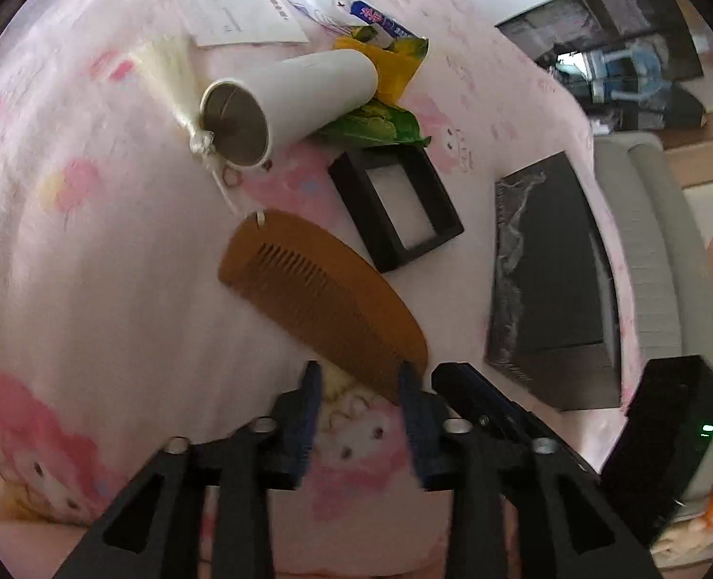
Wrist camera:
Where along the depth axis is the surface at (355,339), counting from the camera? Reply in plain English.
The surface at (355,339) lies at roughly 13.5 cm from the camera.

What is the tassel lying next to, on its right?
A white tube

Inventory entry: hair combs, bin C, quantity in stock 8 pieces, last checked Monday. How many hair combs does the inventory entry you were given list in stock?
The entry lists 8 pieces in stock.

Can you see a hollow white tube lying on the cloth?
Yes, there is a hollow white tube on the cloth.

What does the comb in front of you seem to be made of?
The comb seems to be made of brown wood.

